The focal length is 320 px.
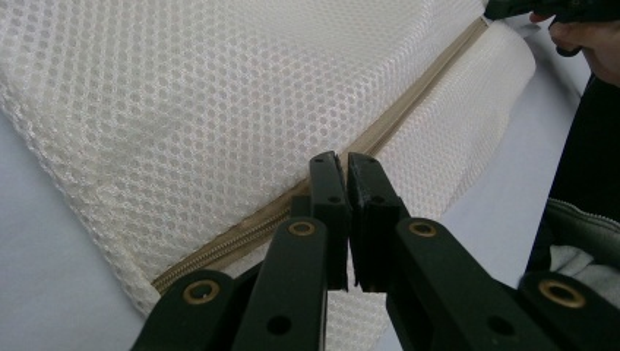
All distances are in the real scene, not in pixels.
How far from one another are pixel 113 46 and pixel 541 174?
0.362 meters

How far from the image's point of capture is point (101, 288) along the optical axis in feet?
0.360

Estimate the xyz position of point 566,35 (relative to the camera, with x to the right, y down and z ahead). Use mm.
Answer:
(255, -139, 313)

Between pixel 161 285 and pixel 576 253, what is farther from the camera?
pixel 576 253

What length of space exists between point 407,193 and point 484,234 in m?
0.104

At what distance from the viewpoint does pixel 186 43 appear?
137 mm

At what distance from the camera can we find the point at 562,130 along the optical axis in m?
0.360

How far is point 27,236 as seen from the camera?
10.3cm

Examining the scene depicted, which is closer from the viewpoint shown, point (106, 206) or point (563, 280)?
point (563, 280)

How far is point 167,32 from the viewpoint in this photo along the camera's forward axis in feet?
0.422

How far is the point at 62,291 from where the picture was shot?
10.5cm

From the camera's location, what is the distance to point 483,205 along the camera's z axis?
0.249 metres

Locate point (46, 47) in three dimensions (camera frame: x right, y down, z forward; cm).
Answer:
(-8.2, -4.0, 9.8)

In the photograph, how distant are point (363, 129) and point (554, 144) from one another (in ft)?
0.970

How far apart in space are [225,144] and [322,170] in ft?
0.156

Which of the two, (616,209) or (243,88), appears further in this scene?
(616,209)

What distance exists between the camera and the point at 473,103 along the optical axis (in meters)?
0.247
